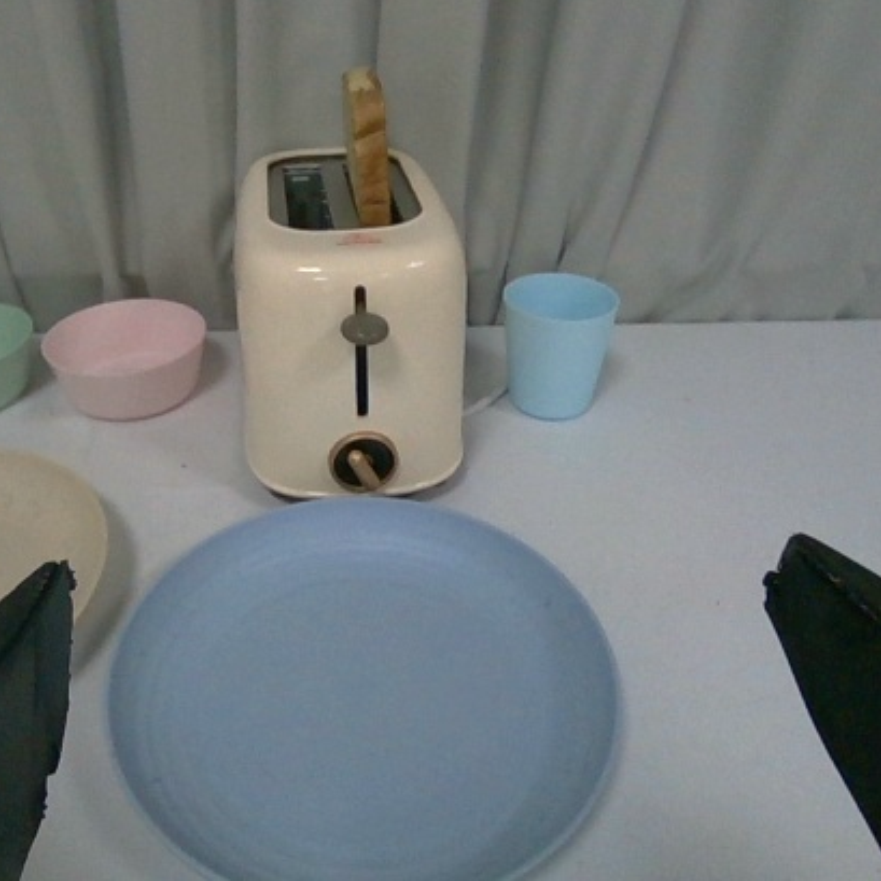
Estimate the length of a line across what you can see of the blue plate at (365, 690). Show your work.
Real span ≈ 22.3 cm
Edges: (108, 690), (617, 690)
Span in pixels = 617 − 108 = 509 px
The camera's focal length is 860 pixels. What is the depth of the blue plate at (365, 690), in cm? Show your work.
Distance = focal length × real span / span in pixels = 860 × 22.3 / 509 = 37.7 cm
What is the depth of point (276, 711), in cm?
38.8
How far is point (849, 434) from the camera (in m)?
0.572
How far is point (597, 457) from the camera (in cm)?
55.9
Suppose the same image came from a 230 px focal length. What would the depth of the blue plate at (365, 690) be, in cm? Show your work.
Distance = focal length × real span / span in pixels = 230 × 22.3 / 509 = 10.1 cm
